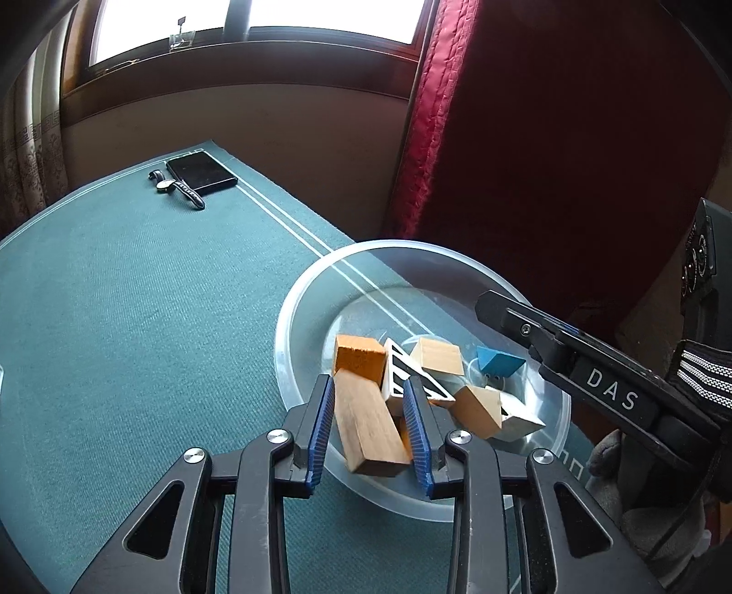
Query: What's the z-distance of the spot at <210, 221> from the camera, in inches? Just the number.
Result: 11
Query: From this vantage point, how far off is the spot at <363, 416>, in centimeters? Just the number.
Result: 12
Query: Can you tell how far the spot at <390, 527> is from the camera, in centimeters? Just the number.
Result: 13
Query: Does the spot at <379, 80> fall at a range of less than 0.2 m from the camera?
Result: Nope.
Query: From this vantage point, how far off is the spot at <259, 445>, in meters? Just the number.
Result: 0.07
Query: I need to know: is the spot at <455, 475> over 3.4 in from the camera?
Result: Nope.
